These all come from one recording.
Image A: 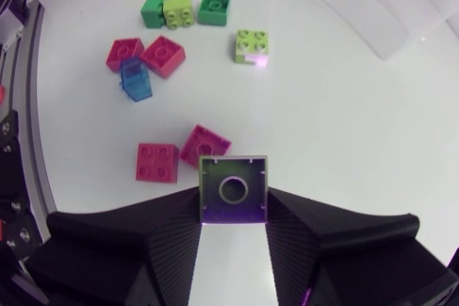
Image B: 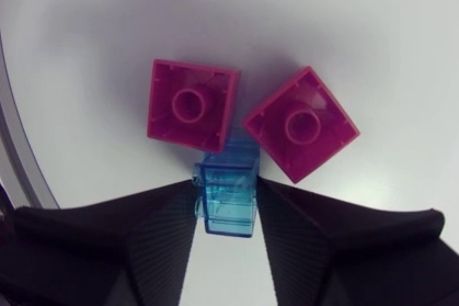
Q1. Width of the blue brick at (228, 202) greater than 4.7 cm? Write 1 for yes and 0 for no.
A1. 0

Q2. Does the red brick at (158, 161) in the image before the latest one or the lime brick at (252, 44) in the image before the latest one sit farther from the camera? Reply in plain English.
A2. The lime brick is more distant.

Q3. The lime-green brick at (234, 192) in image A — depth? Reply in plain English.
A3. Roughly 9.5 cm.

